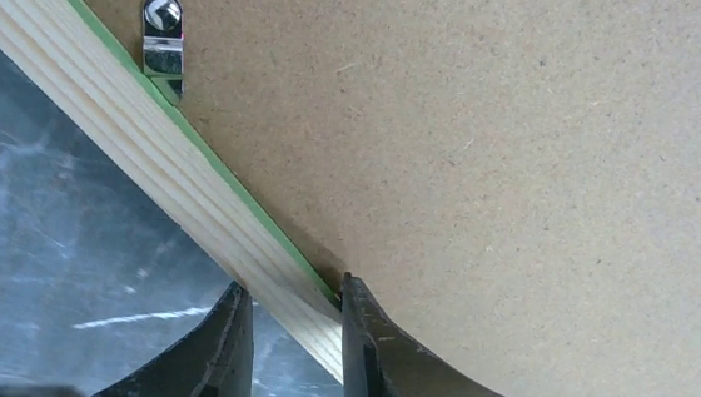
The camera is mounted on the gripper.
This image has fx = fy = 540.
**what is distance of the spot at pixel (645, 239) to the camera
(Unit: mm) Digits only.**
183

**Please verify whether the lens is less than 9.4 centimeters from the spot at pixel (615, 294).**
No.

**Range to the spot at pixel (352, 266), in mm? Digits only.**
159

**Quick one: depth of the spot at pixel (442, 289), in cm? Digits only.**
17.2

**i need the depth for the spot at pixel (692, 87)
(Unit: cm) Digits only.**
15.4

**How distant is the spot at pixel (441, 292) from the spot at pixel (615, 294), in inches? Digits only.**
2.6

